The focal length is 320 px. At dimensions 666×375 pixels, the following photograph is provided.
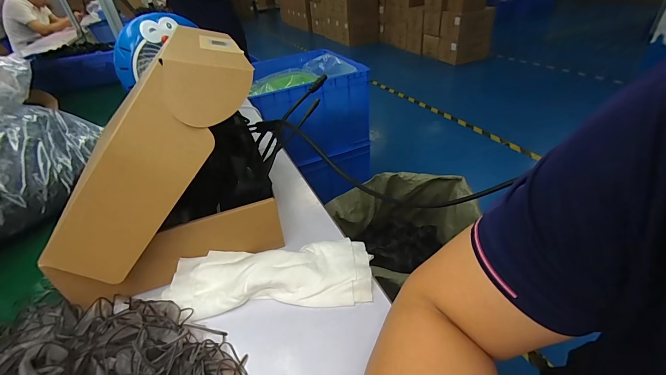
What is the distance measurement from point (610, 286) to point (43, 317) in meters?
0.52

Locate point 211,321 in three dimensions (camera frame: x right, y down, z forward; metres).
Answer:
(-0.137, 0.151, 0.355)

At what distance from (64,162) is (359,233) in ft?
2.50

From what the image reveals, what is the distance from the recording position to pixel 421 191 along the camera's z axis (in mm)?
971

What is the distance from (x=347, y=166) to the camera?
4.842ft

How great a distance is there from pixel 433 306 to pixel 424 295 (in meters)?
0.01

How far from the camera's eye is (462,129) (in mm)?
2145

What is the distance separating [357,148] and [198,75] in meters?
1.16

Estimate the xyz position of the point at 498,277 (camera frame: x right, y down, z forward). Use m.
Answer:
(0.123, 0.067, 0.235)

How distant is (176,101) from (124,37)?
67.0cm

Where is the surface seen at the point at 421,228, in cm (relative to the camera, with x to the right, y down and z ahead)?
(30.2, 13.9, 107.2)

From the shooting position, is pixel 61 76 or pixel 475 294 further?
pixel 61 76

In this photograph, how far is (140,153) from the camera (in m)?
0.30

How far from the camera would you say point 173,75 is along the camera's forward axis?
282 mm

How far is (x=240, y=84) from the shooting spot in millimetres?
305

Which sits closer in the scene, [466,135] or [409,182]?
[409,182]

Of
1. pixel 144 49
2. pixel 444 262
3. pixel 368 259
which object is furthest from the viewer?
pixel 144 49

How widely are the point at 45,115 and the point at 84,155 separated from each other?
0.495ft

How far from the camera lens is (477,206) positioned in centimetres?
82.5

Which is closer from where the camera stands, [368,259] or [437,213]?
[368,259]

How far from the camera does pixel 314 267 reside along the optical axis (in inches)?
15.09

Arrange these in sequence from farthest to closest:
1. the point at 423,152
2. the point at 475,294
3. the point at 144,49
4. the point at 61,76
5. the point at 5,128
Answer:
the point at 423,152, the point at 61,76, the point at 144,49, the point at 5,128, the point at 475,294

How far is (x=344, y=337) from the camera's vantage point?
0.33m
